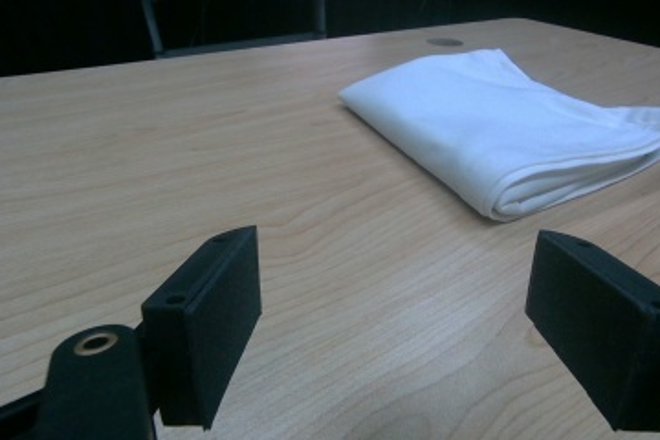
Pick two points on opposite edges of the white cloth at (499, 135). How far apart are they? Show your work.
Real size ~ 20.8 cm
Edges: (348, 86), (625, 176)
Size in pixels = sqrt((625 - 348)**2 + (176 - 86)**2) = 291 px
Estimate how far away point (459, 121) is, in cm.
25.6
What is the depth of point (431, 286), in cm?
17.5
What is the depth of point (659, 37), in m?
0.618
